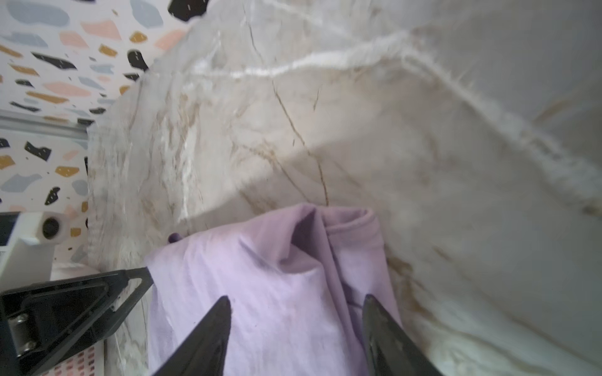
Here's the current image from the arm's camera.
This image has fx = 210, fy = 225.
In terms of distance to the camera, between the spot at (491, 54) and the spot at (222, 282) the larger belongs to the spot at (222, 282).
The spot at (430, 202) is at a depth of 10.1 cm.
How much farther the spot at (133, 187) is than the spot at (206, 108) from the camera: 11.6 cm.
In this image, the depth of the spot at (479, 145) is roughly 9.1 cm.
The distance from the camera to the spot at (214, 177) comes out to 20.4 cm.
